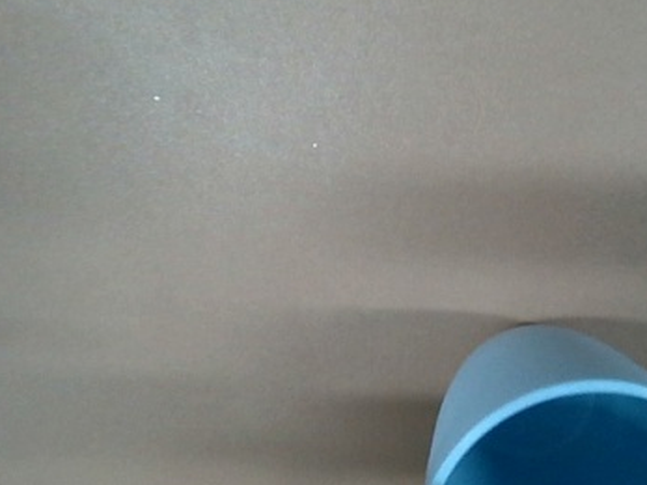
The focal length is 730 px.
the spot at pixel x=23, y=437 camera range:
27.9 cm
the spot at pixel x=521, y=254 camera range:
24.5 cm
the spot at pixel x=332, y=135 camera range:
25.0 cm
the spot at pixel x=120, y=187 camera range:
26.3 cm
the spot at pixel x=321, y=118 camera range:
25.0 cm
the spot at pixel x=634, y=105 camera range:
23.4 cm
